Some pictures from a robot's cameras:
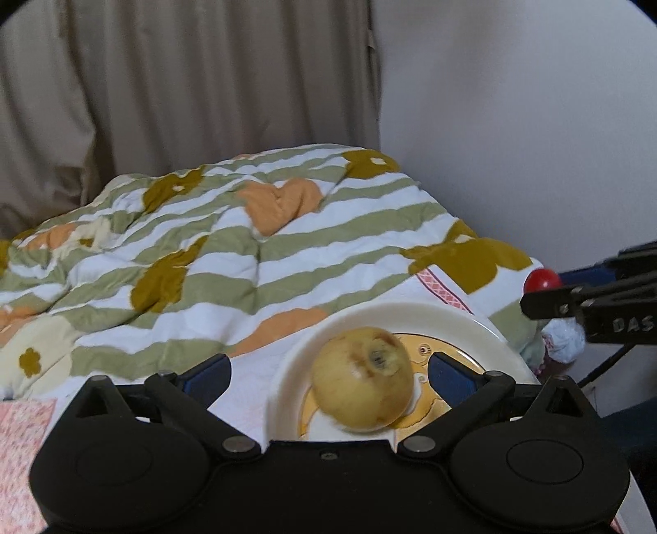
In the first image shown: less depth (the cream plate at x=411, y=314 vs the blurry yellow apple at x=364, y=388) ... blurry yellow apple
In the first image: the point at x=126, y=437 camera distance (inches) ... 2.1
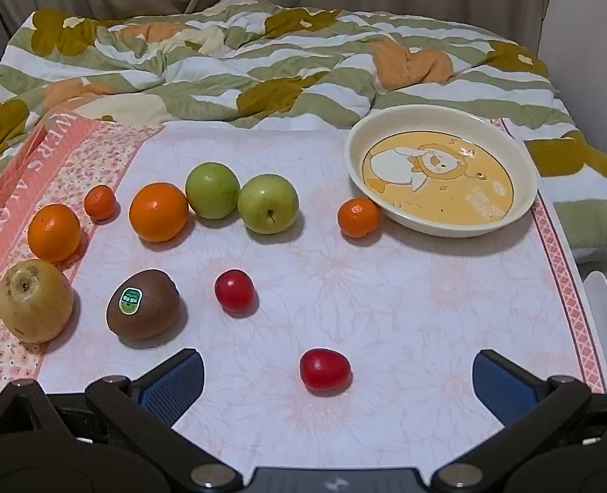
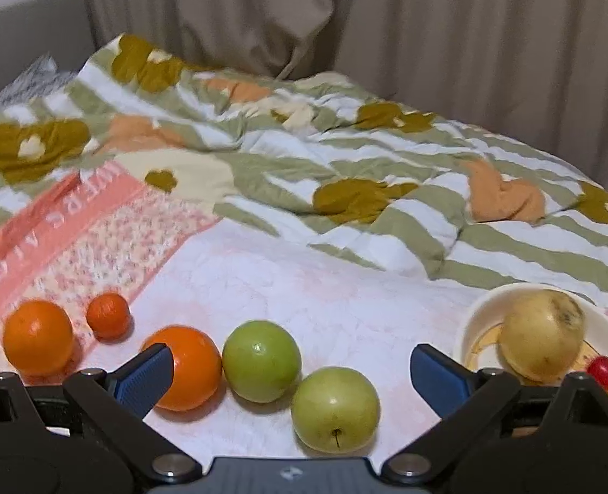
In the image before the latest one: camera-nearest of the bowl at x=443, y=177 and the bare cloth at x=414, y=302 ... bare cloth
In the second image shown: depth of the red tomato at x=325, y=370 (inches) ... 11.0
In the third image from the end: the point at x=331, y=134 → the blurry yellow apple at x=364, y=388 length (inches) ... 51.7
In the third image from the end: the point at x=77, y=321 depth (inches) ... 19.0
